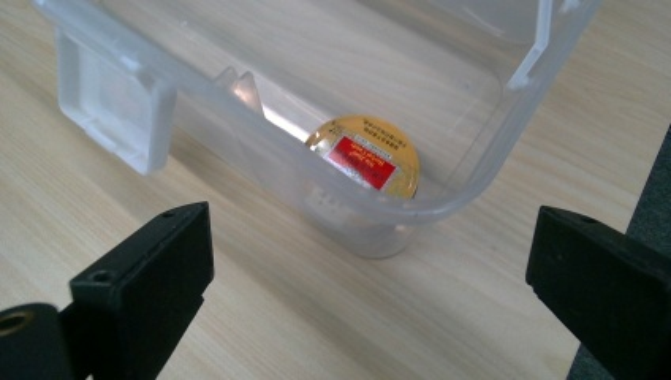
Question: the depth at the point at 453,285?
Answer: Roughly 8 inches from the viewpoint.

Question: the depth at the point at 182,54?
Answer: Roughly 10 inches from the viewpoint.

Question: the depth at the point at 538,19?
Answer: Roughly 6 inches from the viewpoint.

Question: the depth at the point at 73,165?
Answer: Roughly 9 inches from the viewpoint.

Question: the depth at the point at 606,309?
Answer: Roughly 3 inches from the viewpoint.

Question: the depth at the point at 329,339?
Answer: Roughly 7 inches from the viewpoint.

